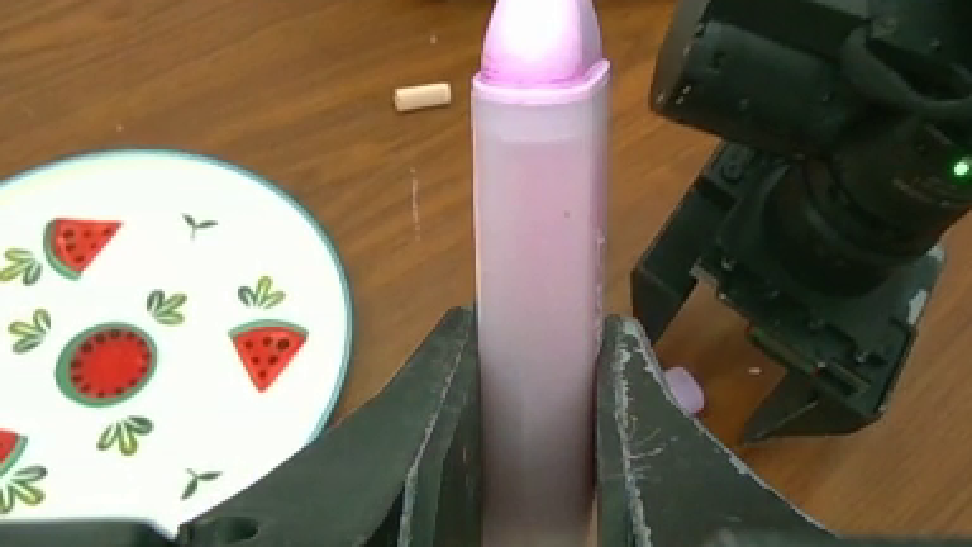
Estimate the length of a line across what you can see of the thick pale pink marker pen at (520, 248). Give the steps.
True size ≈ 1.5 cm
Endpoints: (474, 247), (603, 251)
Size in the image = sqrt((603 - 474)^2 + (251 - 247)^2) = 129 px
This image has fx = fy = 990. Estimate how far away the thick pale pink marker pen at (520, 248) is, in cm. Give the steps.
Distance = focal length * true size / size in the image = 990 * 1.5 / 129 = 11.5 cm
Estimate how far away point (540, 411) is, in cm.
12.2
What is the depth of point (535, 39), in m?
0.11
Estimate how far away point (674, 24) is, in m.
0.31
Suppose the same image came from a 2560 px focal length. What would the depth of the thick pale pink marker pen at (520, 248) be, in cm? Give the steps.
Distance = focal length * true size / size in the image = 2560 * 1.5 / 129 = 29.8 cm
